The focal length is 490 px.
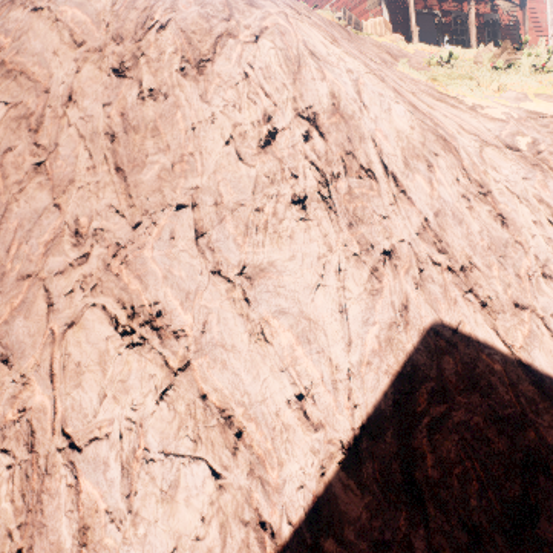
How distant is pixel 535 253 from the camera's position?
448 cm

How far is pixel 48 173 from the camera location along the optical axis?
4818mm

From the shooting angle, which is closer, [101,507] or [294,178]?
[101,507]

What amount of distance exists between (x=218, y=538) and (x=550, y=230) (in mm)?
3974

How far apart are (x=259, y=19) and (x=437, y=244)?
3.16 metres

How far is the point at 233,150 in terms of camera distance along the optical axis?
4.63 meters

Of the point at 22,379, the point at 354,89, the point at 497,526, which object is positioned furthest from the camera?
the point at 354,89

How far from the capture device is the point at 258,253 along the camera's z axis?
14.2 feet

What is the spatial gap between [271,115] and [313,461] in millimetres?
3144

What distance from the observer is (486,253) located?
4.41 meters

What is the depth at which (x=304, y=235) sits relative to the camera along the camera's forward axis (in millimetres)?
4381

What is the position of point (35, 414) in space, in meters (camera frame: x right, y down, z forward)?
(-1.76, 1.00, 3.87)

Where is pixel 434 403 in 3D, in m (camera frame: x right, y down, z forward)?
(1.25, 0.99, 3.85)

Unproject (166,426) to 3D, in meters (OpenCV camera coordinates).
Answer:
(-0.80, 1.10, 3.80)

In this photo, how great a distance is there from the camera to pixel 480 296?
4222 mm

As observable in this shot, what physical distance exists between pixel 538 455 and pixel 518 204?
2389 mm

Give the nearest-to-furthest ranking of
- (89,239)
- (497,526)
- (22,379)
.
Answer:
(497,526)
(22,379)
(89,239)

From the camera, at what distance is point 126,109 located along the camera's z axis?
4958mm

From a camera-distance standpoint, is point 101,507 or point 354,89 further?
point 354,89

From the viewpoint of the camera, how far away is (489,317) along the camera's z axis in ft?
13.6

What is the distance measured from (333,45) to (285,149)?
1.82 metres

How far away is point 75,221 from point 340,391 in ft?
9.13
